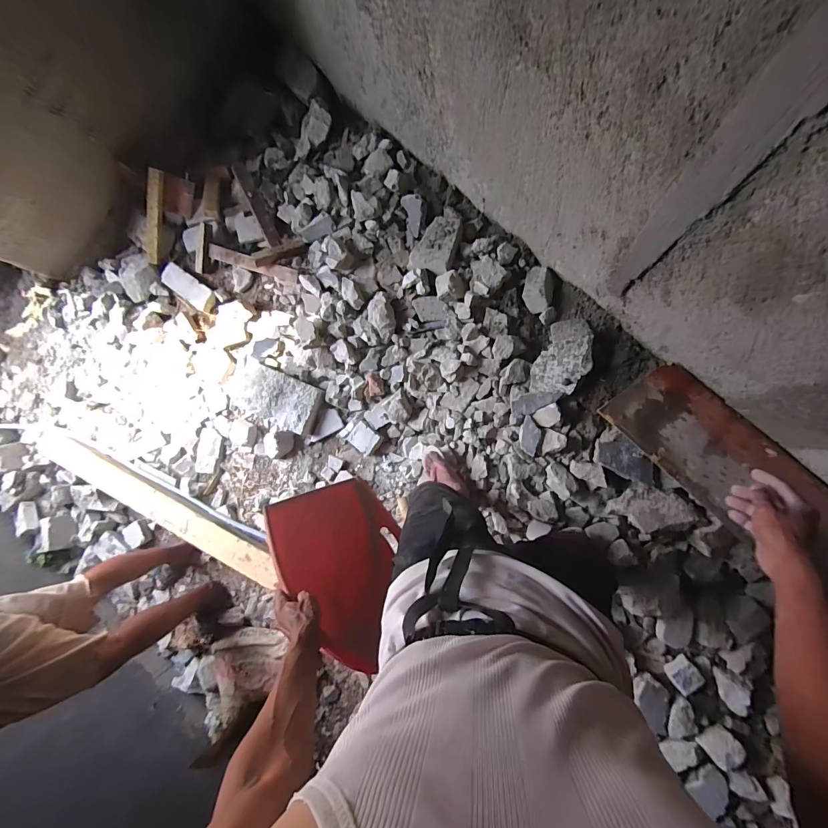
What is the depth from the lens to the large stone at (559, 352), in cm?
134.9
